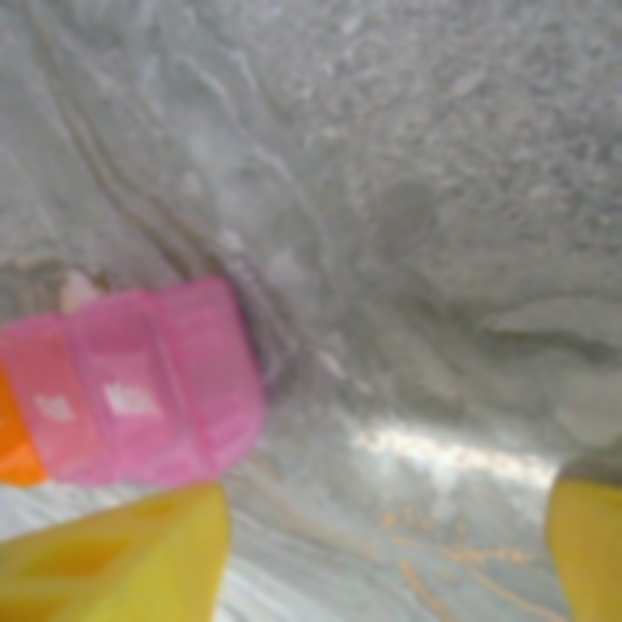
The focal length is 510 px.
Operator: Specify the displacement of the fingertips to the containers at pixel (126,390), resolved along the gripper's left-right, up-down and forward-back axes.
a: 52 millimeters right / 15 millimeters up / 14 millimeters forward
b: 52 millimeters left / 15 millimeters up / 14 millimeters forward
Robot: b
